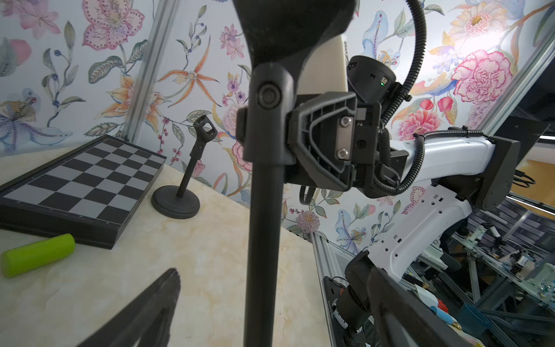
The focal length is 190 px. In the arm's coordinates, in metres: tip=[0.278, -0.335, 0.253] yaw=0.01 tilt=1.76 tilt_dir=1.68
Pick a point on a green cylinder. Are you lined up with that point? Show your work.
Green cylinder: pixel (45, 248)
Going straight down, the gripper lands at: (275, 279)
Gap right in the picture ≈ -0.230 m
Gap up in the picture ≈ 0.140 m
Picture right, in the arm's axes = (cos(yaw), sin(yaw)) = (cos(0.01), sin(0.01)) = (1.000, 0.010)
Picture up, in the arm's axes = (-sin(yaw), cos(yaw)) = (-0.010, 1.000)
Move = gap right * picture right + gap up * picture up = -0.230 * (1.000, 0.010) + 0.140 * (-0.010, 1.000) = (-0.231, 0.138) m
Target = tip + move = (0.278, -0.335) + (-0.231, 0.138) = (0.047, -0.197) m
Length of the move = sqrt((-0.231)^2 + 0.138^2) = 0.269 m
Lined up (within 0.02 m)? 0.269 >= 0.02, so no
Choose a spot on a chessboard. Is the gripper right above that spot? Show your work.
Chessboard: pixel (81, 195)
Going straight down, the gripper lands at: (275, 279)
Gap right in the picture ≈ -0.273 m
Gap up in the picture ≈ 0.233 m
Picture right, in the arm's axes = (cos(yaw), sin(yaw)) = (cos(0.01), sin(0.01)) = (1.000, 0.010)
Picture up, in the arm's axes = (-sin(yaw), cos(yaw)) = (-0.010, 1.000)
Move = gap right * picture right + gap up * picture up = -0.273 * (1.000, 0.010) + 0.233 * (-0.010, 1.000) = (-0.275, 0.230) m
Target = tip + move = (0.278, -0.335) + (-0.275, 0.230) = (0.003, -0.105) m
Length of the move = sqrt((-0.275)^2 + 0.230^2) = 0.359 m
Lined up (within 0.02 m)? 0.359 >= 0.02, so no
